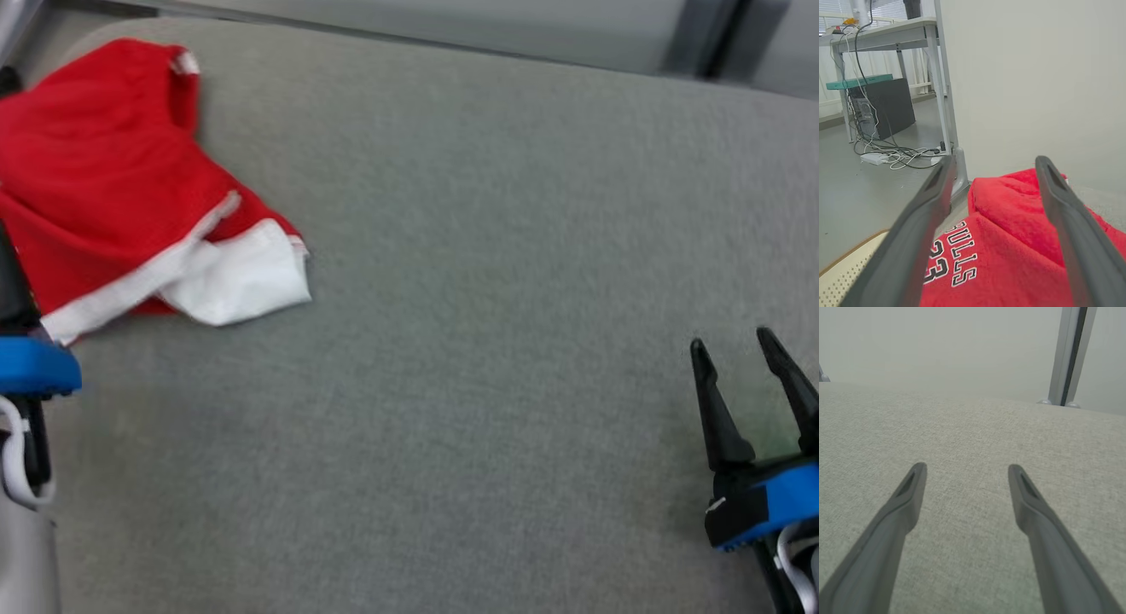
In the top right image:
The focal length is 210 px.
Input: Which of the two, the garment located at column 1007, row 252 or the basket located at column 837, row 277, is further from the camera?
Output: The basket.
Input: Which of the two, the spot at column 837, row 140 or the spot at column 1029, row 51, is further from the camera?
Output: The spot at column 837, row 140.
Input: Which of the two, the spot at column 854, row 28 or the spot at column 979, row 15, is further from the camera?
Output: The spot at column 854, row 28.
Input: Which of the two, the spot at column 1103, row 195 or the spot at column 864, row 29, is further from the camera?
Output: The spot at column 864, row 29.
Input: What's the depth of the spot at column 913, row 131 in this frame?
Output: Approximately 1971 mm.
